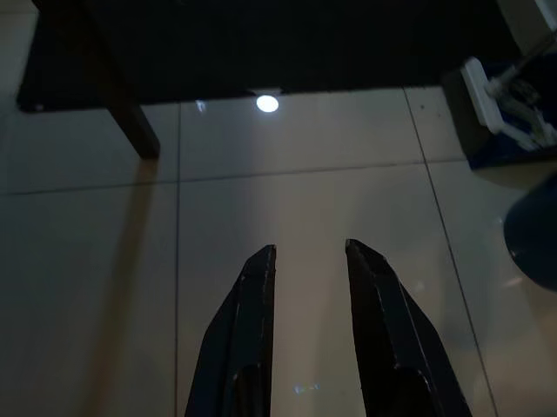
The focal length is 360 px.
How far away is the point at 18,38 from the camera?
91.2cm

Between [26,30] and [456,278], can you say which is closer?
[456,278]

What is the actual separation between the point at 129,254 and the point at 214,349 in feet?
2.392

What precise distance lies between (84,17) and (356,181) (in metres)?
0.581

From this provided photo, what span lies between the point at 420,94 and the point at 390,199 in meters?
0.302

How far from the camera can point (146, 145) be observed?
76.7 centimetres

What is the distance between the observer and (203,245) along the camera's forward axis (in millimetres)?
741

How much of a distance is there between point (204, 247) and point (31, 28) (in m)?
0.774

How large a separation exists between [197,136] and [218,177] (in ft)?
0.392

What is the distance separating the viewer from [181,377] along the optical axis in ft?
2.122

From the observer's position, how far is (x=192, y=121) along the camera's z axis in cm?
84.6

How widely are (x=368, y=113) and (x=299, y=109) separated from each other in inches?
6.62

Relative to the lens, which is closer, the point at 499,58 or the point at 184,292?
the point at 184,292

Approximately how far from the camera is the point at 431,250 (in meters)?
0.749

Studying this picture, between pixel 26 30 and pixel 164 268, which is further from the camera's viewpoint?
pixel 26 30

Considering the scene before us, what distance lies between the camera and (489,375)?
2.170 feet

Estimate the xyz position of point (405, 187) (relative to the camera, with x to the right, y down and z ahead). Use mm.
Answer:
(283, -52, 799)

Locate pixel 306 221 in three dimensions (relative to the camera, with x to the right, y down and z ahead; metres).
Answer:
(0.057, 0.024, 0.767)

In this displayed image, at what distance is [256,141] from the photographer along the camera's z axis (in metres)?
0.831

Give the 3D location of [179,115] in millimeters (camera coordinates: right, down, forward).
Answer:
(-244, -228, 850)

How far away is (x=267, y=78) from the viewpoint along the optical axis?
88.9 cm
